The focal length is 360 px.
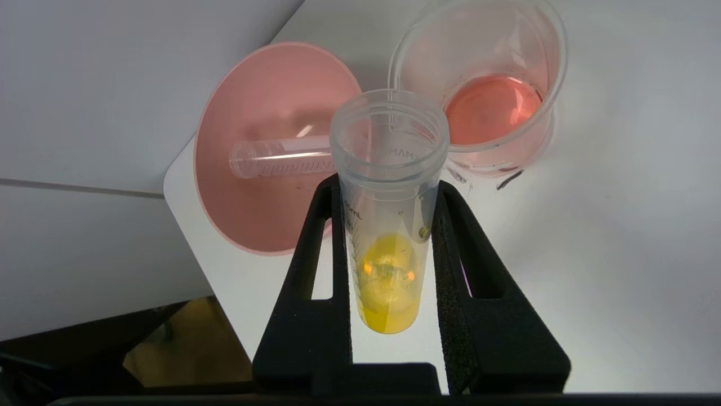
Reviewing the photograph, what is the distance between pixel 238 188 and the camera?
0.30 metres

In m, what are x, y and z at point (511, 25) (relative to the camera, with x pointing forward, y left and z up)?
(0.183, -0.078, 0.088)

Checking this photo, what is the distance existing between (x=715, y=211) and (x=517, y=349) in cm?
22.7

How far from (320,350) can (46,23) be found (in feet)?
0.97

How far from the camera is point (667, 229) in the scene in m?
0.22

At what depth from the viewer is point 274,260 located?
340 mm

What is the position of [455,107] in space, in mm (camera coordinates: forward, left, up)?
(274, -75, 70)

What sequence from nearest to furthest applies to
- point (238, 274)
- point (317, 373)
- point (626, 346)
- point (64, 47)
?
1. point (317, 373)
2. point (626, 346)
3. point (64, 47)
4. point (238, 274)

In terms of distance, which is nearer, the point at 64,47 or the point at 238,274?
the point at 64,47

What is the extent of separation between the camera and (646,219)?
0.727 ft

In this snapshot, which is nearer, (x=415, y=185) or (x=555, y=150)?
(x=415, y=185)

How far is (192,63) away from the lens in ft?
1.06

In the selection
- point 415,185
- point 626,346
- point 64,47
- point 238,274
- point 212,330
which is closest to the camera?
point 415,185

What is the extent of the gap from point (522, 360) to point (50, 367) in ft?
3.13

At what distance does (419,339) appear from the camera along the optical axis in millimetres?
278

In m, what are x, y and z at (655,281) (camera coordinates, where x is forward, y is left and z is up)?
(0.218, -0.181, -0.049)

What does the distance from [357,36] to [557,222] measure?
22.1 cm

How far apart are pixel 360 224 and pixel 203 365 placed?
1549 mm

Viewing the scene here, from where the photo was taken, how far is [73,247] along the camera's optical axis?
427 millimetres

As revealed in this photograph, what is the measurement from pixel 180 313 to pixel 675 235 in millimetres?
1601

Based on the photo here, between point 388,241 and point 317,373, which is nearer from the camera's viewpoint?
point 317,373

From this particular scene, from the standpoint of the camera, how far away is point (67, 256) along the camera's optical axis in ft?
1.43

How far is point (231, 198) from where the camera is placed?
294 mm
